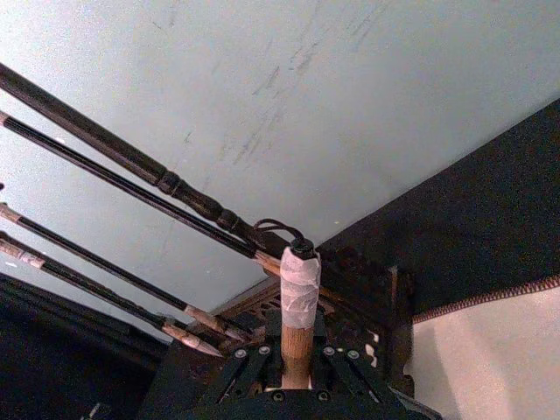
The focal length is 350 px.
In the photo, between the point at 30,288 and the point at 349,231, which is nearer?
the point at 349,231

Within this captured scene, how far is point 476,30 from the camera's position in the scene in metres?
0.244

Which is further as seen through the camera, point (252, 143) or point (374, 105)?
point (252, 143)

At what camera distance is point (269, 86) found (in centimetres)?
31.9

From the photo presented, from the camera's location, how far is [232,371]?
131 millimetres

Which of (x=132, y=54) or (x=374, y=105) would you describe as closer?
(x=374, y=105)

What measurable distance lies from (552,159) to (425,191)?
11.3 centimetres

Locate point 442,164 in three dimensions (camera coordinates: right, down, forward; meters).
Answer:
(0.160, -0.045, 0.334)

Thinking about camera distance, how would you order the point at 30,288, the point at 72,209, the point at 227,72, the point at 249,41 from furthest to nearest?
the point at 30,288, the point at 72,209, the point at 227,72, the point at 249,41

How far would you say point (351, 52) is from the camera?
278 millimetres

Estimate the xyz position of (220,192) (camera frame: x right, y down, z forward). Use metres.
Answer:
(-0.076, -0.023, 0.453)

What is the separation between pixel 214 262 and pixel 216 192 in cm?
18.8

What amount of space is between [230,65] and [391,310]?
24.9 cm

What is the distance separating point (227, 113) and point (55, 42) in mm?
183

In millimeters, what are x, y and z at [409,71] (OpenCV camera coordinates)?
(106, -112, 277)

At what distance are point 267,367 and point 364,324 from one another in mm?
116

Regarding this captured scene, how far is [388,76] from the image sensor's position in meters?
0.284

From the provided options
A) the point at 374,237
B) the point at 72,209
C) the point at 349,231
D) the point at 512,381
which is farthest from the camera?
the point at 72,209

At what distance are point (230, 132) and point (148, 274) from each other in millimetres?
458

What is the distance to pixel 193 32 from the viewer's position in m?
0.298

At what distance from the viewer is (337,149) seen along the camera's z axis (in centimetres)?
35.3

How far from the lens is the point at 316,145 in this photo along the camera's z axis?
357mm

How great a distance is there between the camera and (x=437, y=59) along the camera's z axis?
265 mm
